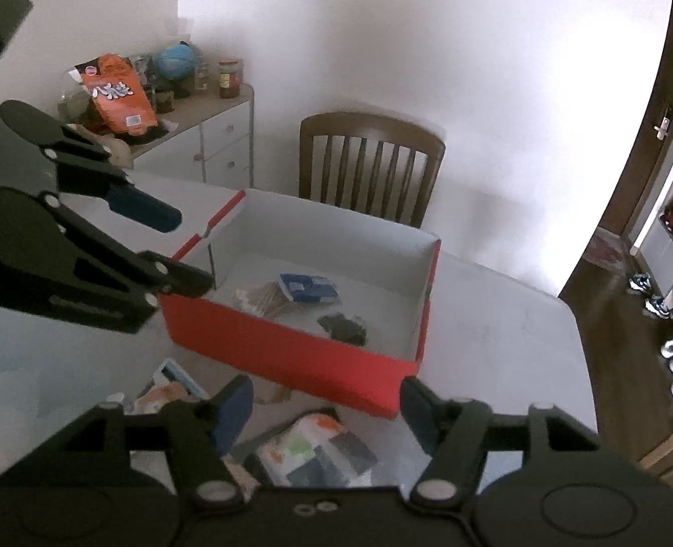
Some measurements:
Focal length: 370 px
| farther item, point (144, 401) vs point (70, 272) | point (144, 401) |
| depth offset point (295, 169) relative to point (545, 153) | 14 inches |
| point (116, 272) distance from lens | 5 inches |
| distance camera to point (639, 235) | 84 inches |
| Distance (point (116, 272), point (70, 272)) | 1 inch |
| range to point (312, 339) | 13 inches |
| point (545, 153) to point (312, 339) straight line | 42 inches |
